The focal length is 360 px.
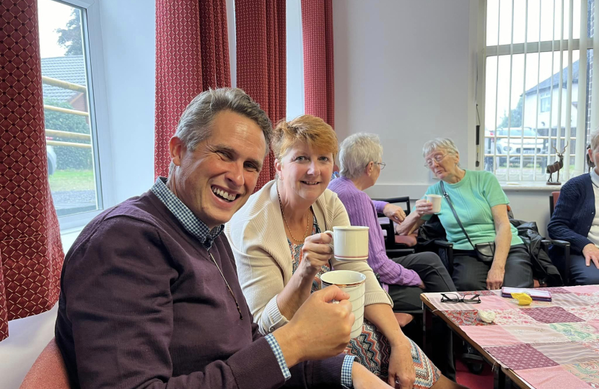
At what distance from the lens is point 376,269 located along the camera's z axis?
194 centimetres

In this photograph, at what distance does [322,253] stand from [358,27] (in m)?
3.89

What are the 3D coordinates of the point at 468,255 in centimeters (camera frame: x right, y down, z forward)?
(124, 45, 264)

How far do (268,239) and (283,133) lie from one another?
516 mm

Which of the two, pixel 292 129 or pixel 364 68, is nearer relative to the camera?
pixel 292 129

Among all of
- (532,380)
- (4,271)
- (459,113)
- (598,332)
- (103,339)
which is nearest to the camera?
(103,339)

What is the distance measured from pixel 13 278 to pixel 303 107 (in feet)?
11.2

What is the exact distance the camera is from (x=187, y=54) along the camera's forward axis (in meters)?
1.44

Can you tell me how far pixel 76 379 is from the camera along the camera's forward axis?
0.69 m

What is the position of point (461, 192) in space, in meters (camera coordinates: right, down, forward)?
(1.23, -0.01, 2.74)

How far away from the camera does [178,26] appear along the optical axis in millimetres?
1435

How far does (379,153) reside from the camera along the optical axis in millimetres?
2258

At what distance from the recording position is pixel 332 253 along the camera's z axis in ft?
3.82

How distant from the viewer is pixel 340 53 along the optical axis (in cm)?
439

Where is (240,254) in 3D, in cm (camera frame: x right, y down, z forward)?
(-22, 22, 133)

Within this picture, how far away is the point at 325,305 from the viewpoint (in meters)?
0.82

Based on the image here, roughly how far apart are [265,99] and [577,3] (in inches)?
157

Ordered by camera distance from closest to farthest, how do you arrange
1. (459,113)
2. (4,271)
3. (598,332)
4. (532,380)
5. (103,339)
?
(103,339)
(4,271)
(532,380)
(598,332)
(459,113)

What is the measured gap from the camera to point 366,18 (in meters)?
4.27

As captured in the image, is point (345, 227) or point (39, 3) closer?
point (345, 227)

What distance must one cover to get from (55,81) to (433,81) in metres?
3.75

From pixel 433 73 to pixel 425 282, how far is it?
9.16 feet

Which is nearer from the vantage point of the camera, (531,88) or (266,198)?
(266,198)
